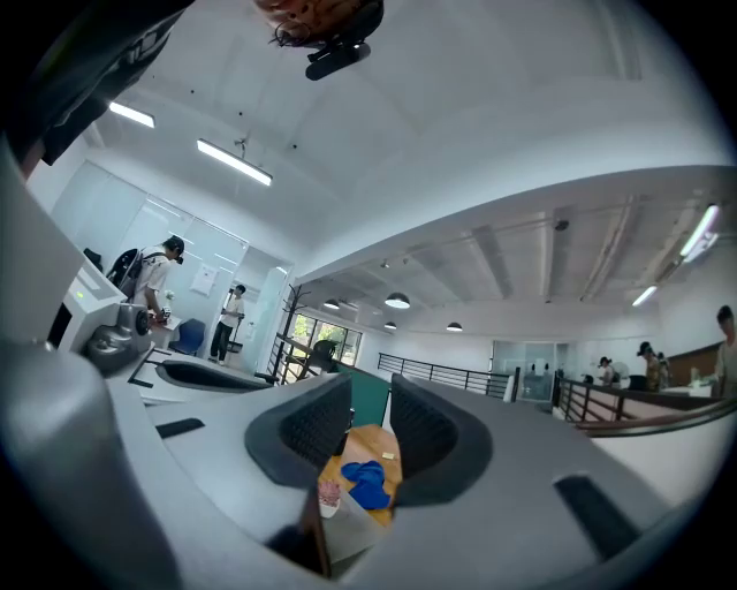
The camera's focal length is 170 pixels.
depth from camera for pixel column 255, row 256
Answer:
roughly 3.15 m
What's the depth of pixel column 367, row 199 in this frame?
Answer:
roughly 2.24 m
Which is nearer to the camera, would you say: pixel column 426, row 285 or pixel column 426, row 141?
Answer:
pixel column 426, row 141
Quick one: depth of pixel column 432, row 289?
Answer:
roughly 5.64 m
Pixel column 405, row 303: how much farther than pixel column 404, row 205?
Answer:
roughly 1.88 m
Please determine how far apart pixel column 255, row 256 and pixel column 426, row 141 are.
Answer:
roughly 3.56 m
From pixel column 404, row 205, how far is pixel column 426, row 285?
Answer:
roughly 4.20 m
